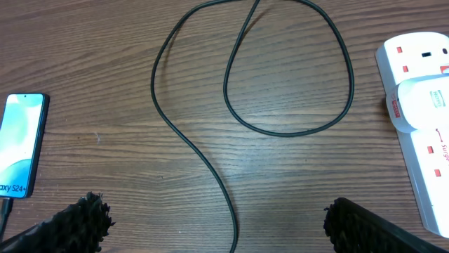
(1) Where does the phone at pixel <24, 119> sit, left or right, with respect to the gripper?
Solution: left
(2) how far forward along the approach axis is the phone at pixel <24, 119> relative to the finger tips
I need it in mm. Number only.
Solution: 245
